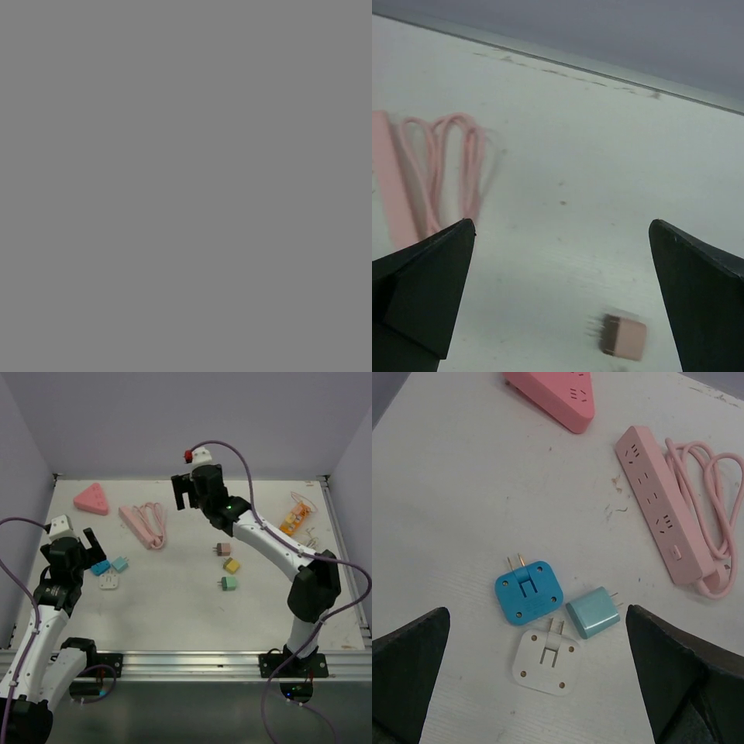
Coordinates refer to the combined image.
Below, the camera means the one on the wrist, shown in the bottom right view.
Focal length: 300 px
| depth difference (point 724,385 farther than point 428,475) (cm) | 13.5 |
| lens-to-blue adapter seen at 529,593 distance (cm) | 31.4 |
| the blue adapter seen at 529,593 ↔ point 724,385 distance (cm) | 46.4 |
